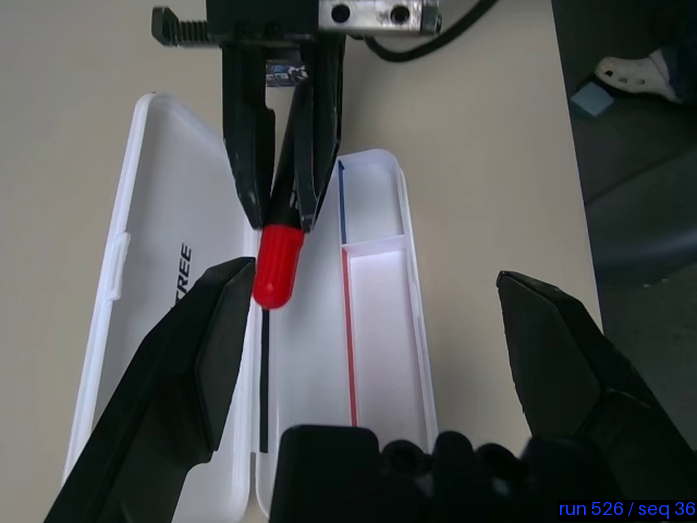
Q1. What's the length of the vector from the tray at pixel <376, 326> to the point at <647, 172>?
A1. Estimated: 31.6 centimetres.

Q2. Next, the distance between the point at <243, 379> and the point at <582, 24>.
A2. It's about 135.5 centimetres.

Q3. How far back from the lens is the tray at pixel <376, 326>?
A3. Approximately 22.4 centimetres.

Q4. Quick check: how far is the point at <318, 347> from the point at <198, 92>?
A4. About 23.6 centimetres apart.

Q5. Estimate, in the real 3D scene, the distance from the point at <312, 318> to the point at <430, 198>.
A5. Just about 9.6 centimetres.

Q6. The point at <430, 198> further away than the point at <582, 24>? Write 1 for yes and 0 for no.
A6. 0

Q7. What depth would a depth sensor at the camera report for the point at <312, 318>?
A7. Around 23.4 centimetres.

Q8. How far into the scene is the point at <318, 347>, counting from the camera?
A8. 22.7 centimetres, roughly.

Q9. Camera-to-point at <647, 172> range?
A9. That's 37.7 centimetres.

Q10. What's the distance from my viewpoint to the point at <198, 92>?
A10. The camera is 34.0 centimetres from the point at <198, 92>.

